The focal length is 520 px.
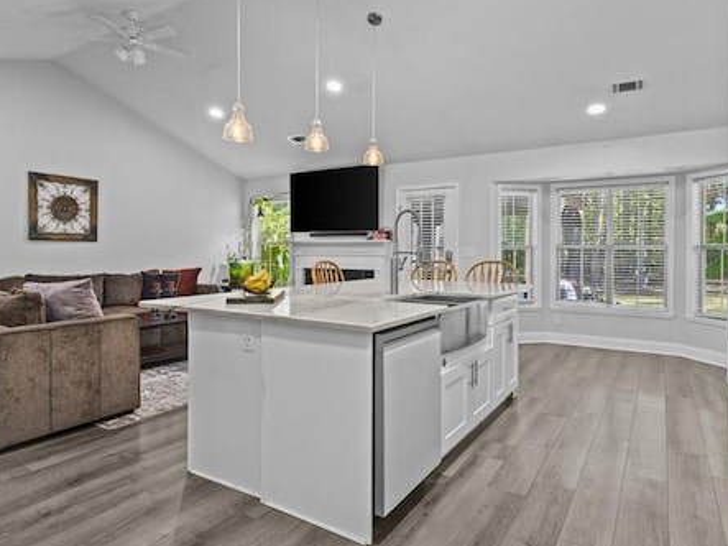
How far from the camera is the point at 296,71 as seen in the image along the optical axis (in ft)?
17.5

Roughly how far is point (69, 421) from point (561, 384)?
3777mm

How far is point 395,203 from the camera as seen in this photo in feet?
23.2

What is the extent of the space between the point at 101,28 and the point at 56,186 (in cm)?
232

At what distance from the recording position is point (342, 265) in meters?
7.29

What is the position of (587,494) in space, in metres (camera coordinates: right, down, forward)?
(1.07, 1.05, 2.56)

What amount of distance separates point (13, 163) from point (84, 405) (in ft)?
11.8

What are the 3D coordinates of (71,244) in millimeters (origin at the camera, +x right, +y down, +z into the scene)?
(-3501, -350, 6107)

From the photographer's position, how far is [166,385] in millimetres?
4435

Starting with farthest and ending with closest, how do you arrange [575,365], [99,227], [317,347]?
[99,227], [575,365], [317,347]

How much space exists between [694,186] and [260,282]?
505cm

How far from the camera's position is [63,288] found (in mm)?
3521

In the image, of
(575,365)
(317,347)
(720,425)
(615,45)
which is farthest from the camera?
(575,365)

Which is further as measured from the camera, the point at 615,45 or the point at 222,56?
the point at 222,56

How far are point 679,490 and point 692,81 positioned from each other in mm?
3550

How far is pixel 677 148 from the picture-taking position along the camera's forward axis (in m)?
5.31

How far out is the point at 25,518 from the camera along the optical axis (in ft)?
7.41

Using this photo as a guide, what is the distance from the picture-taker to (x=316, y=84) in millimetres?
5182

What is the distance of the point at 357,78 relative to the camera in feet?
17.2

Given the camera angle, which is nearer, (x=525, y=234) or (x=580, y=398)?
(x=580, y=398)

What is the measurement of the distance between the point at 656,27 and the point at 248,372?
3908mm

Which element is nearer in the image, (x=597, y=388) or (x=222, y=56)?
(x=597, y=388)

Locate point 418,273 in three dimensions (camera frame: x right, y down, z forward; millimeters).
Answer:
(460, 1, 4457)
